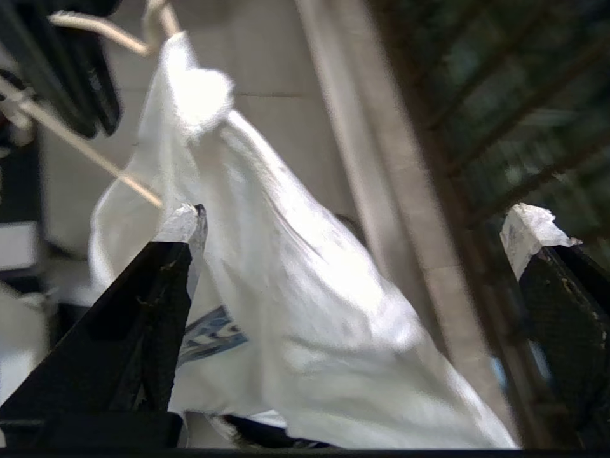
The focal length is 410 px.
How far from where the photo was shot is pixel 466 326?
85.3cm

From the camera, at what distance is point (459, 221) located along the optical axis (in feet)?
2.958

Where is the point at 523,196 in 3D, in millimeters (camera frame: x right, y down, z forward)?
(418, -62, 768)

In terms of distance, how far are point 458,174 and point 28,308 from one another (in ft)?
2.750

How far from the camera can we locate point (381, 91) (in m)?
1.061

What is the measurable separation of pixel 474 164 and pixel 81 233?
2.998 feet

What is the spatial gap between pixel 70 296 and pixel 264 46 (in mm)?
1036

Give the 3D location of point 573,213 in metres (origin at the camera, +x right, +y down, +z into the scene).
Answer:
(0.469, -0.027, 0.695)

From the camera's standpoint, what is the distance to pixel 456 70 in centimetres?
91.2

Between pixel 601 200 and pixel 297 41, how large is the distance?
44.24 inches

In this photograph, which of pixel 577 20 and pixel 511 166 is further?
pixel 511 166

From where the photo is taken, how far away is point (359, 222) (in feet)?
3.823

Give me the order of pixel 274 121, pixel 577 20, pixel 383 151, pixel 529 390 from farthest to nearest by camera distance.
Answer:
pixel 274 121
pixel 383 151
pixel 529 390
pixel 577 20

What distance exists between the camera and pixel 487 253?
879mm

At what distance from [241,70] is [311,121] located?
274 millimetres

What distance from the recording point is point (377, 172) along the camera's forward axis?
3.448ft

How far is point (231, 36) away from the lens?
1.361m

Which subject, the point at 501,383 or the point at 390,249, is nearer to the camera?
the point at 501,383

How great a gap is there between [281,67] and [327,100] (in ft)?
0.649

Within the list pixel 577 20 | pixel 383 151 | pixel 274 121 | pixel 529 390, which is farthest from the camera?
pixel 274 121

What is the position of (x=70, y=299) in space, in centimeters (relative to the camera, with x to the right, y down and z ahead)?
(-38.1, 11.4, 68.2)

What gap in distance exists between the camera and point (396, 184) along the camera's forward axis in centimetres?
95.7

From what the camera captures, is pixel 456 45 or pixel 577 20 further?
pixel 456 45
